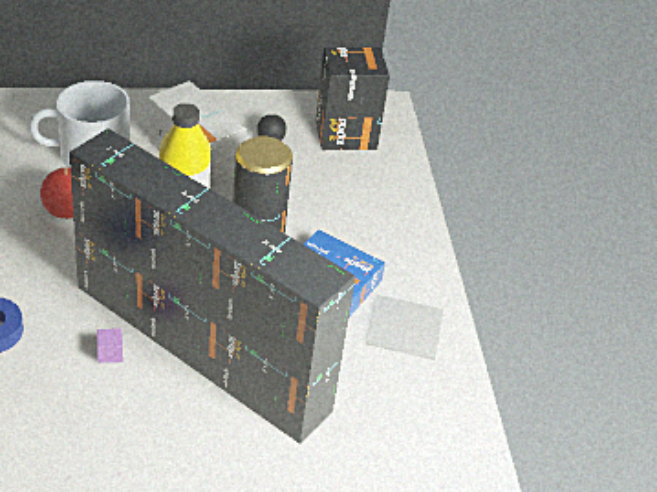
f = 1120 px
**Report the depth value at the box at 211,282. In m, please. No need to be exact.**
1.09 m

**Which is closer to where the photo was taken from, the point at 236,273 or the point at 222,145?**
the point at 236,273

**How much farther from the viewer is the point at 416,235 than the point at 280,317, in m? No need to be exact.**
0.34 m

